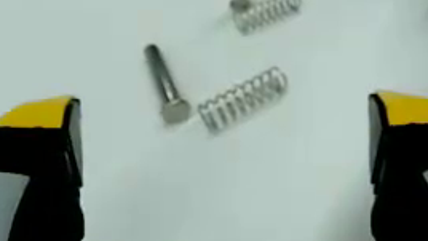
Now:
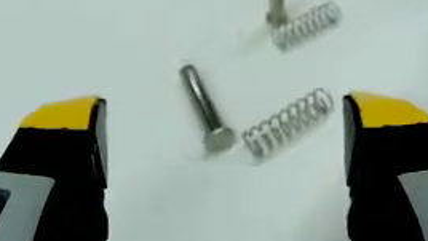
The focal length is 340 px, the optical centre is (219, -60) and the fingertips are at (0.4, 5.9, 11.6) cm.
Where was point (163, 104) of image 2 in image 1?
[130, 86]
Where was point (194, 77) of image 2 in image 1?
[156, 56]
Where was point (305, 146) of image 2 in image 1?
[260, 121]
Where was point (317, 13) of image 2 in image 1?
[278, 0]
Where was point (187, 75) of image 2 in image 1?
[150, 54]
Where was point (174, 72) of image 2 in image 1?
[139, 52]
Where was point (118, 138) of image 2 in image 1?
[91, 132]
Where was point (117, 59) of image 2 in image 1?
[90, 46]
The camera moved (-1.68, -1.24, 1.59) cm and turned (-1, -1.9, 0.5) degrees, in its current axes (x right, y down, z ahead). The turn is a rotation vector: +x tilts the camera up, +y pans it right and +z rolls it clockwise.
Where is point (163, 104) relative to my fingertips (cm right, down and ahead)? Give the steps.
Same point in image 1: (130, 86)
Lens distortion: too large to triangulate
Estimated depth ≈ 18.5 cm
Right of the camera ≈ -3.3 cm
Down from the camera ≈ 9.8 cm
From the fingertips = (right, down, depth) - fingertips = (-3.3, 9.8, 18.5) - (0.4, 5.9, 11.6) = (-3.7, 3.9, 6.9) cm
Between the fingers? no
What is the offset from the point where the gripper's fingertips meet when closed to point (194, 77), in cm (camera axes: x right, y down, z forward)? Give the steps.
Same point in image 1: (156, 56)
Lens distortion: too large to triangulate
Estimated depth ≈ 18.9 cm
Right of the camera ≈ -1.5 cm
Down from the camera ≈ 8.1 cm
From the fingertips = (right, down, depth) - fingertips = (-1.5, 8.1, 18.9) - (0.4, 5.9, 11.6) = (-1.9, 2.2, 7.3) cm
Between the fingers? no
